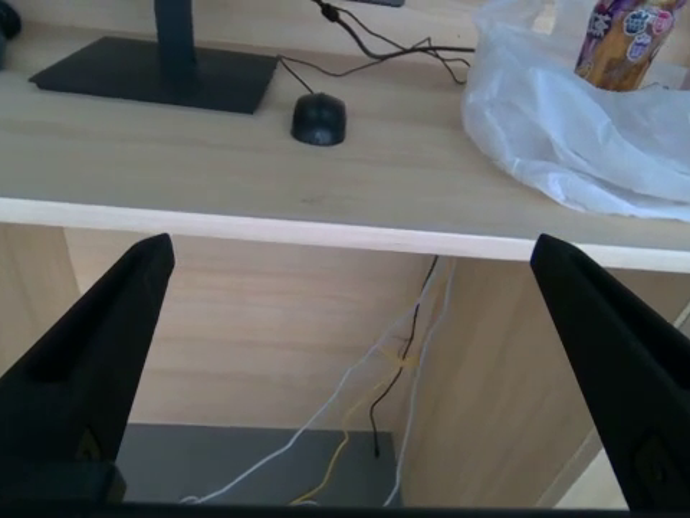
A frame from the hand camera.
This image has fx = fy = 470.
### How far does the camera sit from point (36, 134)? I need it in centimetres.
36.3

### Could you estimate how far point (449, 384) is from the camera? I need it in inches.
33.4

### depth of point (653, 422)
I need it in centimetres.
8.4

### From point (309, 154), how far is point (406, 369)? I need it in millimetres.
733

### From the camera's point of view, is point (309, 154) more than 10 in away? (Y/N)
Y

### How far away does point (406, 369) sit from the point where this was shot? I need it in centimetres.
103.2

